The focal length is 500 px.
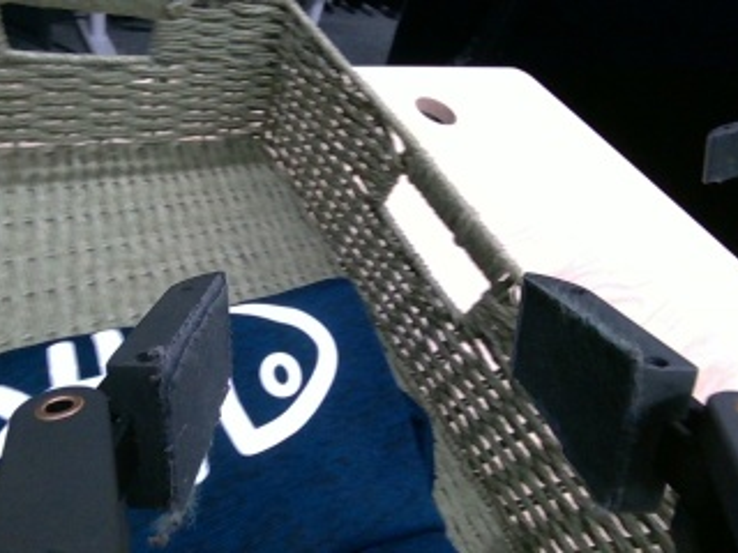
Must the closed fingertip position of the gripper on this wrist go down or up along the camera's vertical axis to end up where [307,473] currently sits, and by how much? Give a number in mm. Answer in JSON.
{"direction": "down", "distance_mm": 72}

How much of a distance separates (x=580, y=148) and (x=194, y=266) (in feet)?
1.684

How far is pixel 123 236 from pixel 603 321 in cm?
28.1

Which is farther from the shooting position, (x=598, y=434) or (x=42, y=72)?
(x=42, y=72)

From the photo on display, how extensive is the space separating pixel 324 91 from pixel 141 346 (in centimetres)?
26.9

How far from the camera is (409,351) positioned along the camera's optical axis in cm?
29.8

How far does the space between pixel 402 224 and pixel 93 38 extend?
1490 millimetres

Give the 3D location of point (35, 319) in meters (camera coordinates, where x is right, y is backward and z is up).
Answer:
(-0.169, -0.239, -0.022)

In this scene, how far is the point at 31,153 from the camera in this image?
301 mm

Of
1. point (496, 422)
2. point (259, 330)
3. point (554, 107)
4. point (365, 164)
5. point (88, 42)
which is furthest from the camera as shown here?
point (88, 42)

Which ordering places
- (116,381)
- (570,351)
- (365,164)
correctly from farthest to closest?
1. (365,164)
2. (570,351)
3. (116,381)

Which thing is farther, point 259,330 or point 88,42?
point 88,42

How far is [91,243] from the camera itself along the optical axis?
0.914ft

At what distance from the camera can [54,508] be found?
0.157 ft

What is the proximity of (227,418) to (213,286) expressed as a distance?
12.2 centimetres

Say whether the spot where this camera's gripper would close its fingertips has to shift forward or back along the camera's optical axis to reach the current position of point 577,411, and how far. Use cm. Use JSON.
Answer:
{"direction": "back", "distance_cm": 2.8}

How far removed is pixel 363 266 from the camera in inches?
12.49

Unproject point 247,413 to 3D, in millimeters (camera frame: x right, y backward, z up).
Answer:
(-50, -203, -57)

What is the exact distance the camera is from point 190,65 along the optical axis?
317 millimetres

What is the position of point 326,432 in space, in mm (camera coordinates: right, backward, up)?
(-19, -216, -67)

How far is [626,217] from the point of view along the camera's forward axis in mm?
561

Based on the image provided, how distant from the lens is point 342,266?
337mm

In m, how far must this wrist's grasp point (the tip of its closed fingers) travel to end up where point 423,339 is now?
0.177

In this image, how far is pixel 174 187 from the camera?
1.082ft

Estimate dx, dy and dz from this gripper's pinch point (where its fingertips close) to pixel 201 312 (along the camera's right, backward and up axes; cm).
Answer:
(-3.0, 2.9, 0.0)

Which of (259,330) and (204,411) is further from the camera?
(259,330)

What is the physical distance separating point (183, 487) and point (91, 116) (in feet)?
1.026
